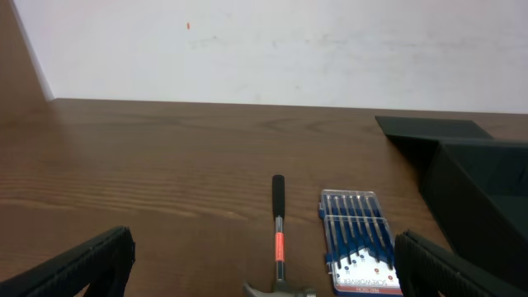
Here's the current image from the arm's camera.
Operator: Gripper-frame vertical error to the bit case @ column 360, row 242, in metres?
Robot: The gripper's vertical error to the bit case @ column 360, row 242, expressed in its own frame, is 0.144 m down.
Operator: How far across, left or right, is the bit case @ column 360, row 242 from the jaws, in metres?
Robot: For the bit case @ column 360, row 242: 0.101 m to the right.
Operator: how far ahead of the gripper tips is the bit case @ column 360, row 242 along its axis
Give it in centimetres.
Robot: 14.2 cm ahead.
